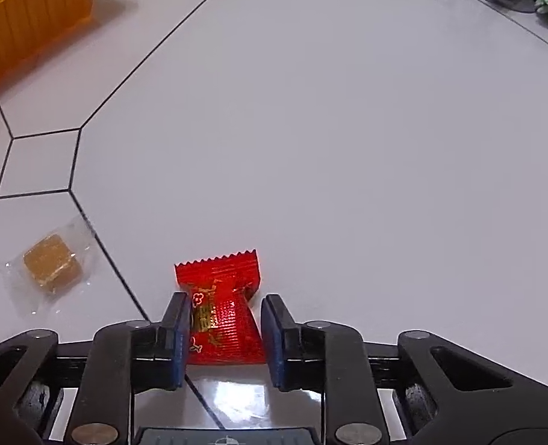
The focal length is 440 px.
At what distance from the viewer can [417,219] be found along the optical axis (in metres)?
0.21

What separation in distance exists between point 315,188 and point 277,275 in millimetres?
50

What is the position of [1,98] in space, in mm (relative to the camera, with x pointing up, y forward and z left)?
(82, 253, 181)

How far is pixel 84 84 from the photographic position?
0.26 metres

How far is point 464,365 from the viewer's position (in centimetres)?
8.1

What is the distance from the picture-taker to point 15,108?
0.25 m

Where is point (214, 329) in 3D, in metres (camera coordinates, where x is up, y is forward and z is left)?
(-0.035, 0.143, 0.019)

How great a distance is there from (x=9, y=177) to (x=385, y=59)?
0.24 meters

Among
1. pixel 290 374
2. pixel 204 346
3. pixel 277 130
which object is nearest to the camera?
pixel 290 374

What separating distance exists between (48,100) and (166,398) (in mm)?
199

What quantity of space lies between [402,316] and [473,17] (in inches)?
10.79

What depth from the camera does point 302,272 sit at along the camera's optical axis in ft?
0.63

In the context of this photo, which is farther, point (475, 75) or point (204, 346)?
point (475, 75)

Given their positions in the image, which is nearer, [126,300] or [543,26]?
[126,300]

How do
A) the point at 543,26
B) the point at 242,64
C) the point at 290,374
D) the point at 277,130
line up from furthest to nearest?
the point at 543,26, the point at 242,64, the point at 277,130, the point at 290,374

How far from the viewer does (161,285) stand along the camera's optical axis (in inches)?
7.33

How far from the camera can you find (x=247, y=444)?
0.191 ft

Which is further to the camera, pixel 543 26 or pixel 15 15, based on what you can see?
pixel 543 26

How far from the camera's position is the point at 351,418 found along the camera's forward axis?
0.07m

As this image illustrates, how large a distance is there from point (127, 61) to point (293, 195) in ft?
0.50

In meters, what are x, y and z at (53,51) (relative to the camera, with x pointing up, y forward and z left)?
(0.124, 0.281, 0.158)

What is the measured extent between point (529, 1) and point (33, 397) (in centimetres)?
47.2

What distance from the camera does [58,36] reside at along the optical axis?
289mm
